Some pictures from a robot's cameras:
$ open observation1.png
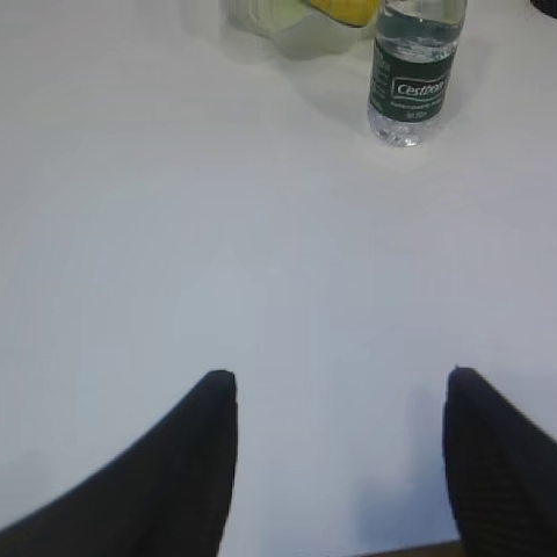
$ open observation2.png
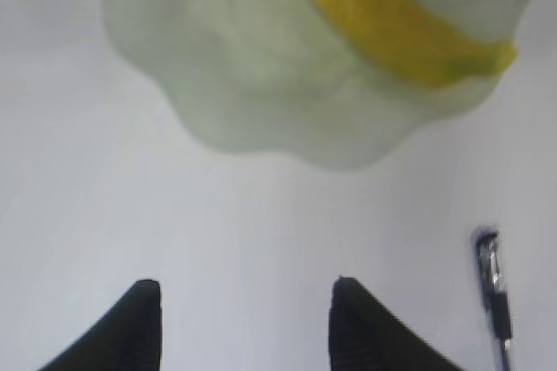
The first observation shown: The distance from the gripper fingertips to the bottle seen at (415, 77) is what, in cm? 33.1 centimeters
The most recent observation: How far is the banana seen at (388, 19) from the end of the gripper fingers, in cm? 19.0 centimeters
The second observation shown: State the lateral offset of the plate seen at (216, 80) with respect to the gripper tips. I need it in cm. left by 1.6 centimeters
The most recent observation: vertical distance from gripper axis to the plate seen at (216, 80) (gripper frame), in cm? up by 2.5 centimeters
